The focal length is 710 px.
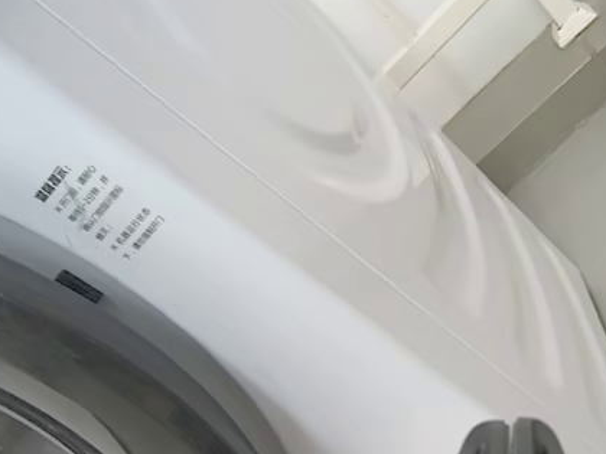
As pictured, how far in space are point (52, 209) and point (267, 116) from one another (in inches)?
5.89

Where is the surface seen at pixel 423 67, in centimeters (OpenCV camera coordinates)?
(20.1, -26.6, 120.6)

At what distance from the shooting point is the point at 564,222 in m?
0.952

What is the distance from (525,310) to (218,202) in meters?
0.304

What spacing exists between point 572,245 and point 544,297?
0.327 m

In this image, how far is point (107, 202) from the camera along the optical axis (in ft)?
1.149

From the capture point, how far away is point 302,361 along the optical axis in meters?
0.383

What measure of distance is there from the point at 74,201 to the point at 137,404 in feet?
0.318

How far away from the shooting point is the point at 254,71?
1.608 feet

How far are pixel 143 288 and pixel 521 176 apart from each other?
87.9 cm

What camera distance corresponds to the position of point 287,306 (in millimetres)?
368

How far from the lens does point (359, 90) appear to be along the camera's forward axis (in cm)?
64.2

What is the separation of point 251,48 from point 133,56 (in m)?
0.136

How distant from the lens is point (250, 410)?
15.46 inches

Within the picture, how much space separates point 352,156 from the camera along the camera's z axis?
1.690 feet

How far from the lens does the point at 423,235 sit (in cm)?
50.7

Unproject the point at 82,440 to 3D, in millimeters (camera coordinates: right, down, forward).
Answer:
(-111, 111, 388)

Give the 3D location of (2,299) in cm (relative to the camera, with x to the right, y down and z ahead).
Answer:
(-12.4, 3.2, 33.6)
